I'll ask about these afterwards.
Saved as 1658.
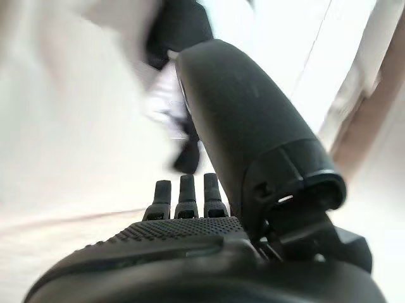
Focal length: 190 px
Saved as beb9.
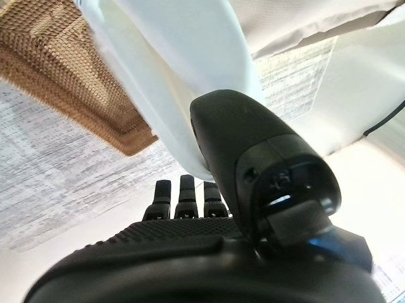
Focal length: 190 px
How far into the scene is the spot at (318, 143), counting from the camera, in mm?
The depth is 2071 mm.
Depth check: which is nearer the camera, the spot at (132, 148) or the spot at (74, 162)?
I'd say the spot at (132, 148).
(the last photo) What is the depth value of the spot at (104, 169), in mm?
Maybe 1059 mm.
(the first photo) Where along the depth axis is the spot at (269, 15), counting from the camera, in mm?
The camera is 385 mm from the spot at (269, 15).
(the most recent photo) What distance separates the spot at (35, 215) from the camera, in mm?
It's about 1069 mm away.
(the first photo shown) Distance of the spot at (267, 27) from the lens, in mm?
Around 398 mm.
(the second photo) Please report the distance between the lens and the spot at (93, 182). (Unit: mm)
It's about 1091 mm away.
